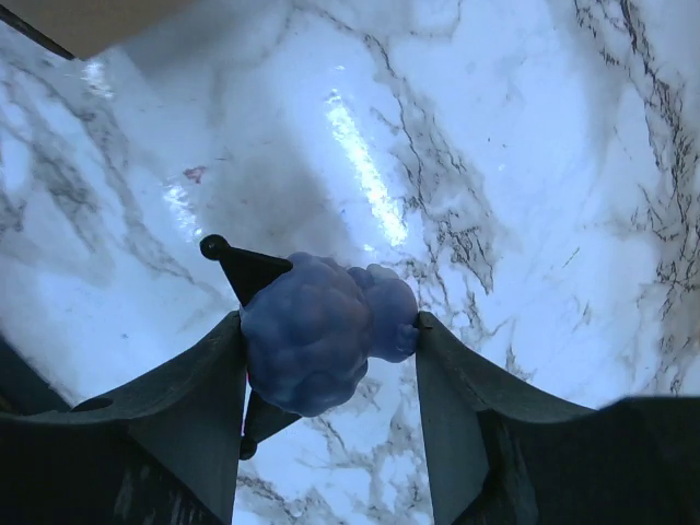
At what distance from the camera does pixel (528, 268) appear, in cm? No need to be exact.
Maybe 23 cm.
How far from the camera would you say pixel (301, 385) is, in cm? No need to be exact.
11 cm or so.
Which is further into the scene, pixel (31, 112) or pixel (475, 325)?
Pixel (475, 325) is farther.
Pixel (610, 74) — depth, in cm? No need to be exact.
Maybe 19 cm.
